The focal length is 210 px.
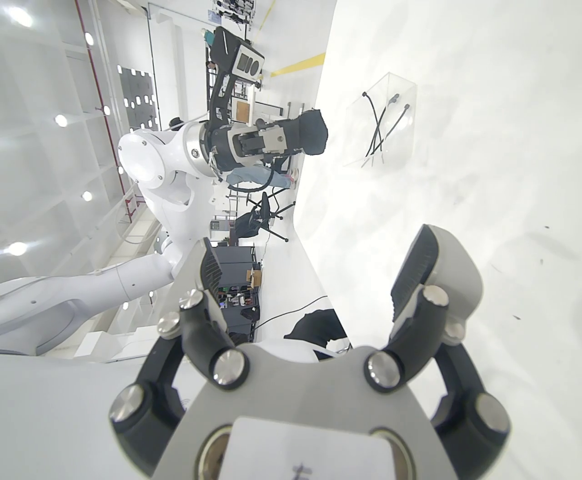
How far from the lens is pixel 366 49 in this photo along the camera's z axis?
0.339 meters

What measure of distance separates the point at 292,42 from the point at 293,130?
3772 millimetres

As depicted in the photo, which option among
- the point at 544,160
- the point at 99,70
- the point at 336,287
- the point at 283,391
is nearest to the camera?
the point at 283,391

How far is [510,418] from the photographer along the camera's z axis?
0.152 metres

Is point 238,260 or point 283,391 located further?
point 238,260

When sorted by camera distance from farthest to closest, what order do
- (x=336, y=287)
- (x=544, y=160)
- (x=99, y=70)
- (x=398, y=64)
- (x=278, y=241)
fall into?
(x=99, y=70) → (x=278, y=241) → (x=336, y=287) → (x=398, y=64) → (x=544, y=160)

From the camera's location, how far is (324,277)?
44.0cm

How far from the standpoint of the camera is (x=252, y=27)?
212.52 inches

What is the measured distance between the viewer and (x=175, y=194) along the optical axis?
1.033ft

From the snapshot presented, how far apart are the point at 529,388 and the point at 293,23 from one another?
411.2cm

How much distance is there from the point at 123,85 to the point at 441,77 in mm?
7492

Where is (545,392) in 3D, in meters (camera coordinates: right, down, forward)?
(0.162, 0.115, 0.137)

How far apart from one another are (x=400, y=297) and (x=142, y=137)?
34.6 cm

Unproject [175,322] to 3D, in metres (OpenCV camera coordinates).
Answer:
(-0.049, 0.036, 0.074)

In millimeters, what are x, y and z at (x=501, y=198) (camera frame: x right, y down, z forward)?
(156, -21, 165)

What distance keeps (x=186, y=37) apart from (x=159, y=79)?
4.066 feet

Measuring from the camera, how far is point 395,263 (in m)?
0.262

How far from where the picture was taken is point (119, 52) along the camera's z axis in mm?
4840

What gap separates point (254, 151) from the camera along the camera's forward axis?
252mm

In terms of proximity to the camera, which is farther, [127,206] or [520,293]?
[127,206]

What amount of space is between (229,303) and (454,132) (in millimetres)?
5436

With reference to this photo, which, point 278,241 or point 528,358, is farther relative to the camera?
point 278,241

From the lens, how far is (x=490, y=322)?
0.167 meters
